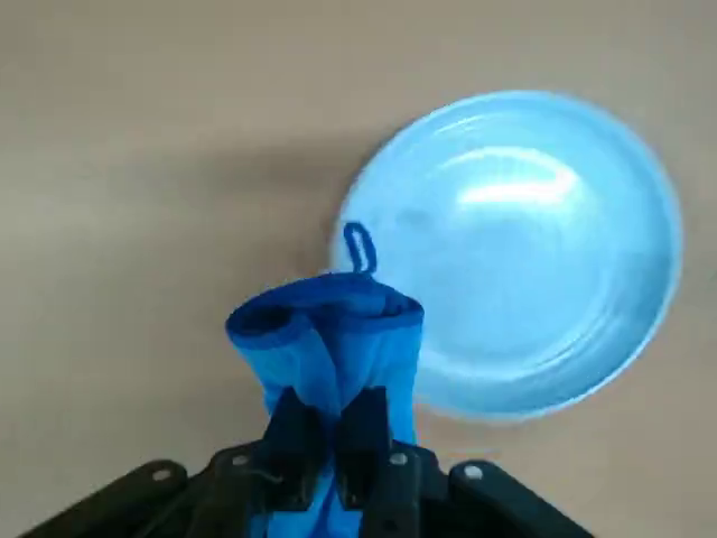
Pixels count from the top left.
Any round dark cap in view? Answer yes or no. No
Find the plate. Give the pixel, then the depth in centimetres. (528,246), 26.7 centimetres
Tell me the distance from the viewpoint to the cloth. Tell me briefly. Depth: 13.6 centimetres.
